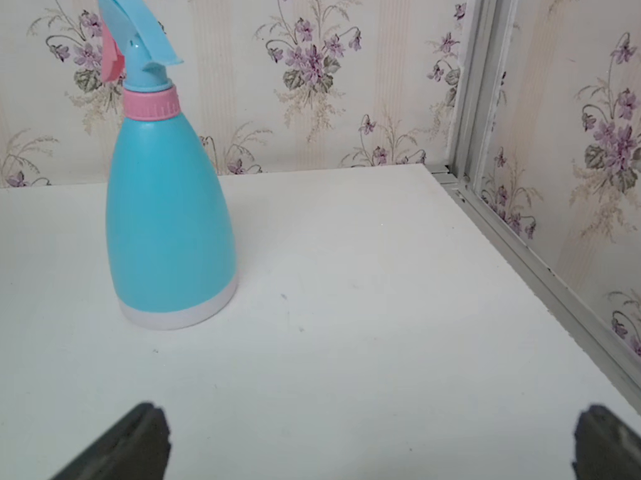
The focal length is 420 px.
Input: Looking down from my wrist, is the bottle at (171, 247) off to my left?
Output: Yes.
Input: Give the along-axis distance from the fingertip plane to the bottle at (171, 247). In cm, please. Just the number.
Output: 16.2
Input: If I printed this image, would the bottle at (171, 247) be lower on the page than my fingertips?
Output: No.
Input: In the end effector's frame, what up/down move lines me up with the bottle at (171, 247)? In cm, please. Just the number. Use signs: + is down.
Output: 6.5
